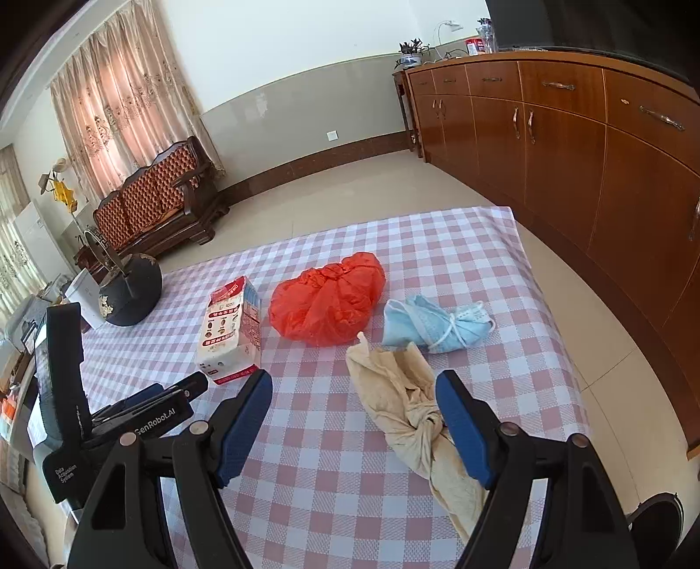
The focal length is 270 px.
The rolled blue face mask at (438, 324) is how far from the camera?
16.7 centimetres

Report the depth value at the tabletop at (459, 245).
26.9 centimetres

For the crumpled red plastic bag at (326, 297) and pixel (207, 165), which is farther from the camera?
pixel (207, 165)

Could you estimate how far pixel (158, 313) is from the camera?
36.0 centimetres

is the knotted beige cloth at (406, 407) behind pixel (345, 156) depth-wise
no

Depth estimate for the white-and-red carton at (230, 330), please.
21.8 centimetres

